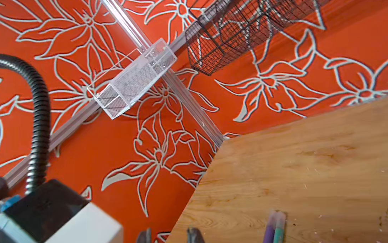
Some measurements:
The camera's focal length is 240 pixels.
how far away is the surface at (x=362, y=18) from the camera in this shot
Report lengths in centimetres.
53.7 centimetres.
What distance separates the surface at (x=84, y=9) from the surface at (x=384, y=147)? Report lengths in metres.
Looks like 0.889 metres.
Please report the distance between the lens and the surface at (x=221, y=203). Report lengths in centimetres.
The surface at (x=221, y=203) sits about 68.3 centimetres away.
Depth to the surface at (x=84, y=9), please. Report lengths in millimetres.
The camera is 779 millimetres from the surface at (x=84, y=9).
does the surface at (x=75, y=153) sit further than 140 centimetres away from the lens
Nope
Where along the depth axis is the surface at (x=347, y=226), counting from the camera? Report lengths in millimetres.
424 millimetres or so.
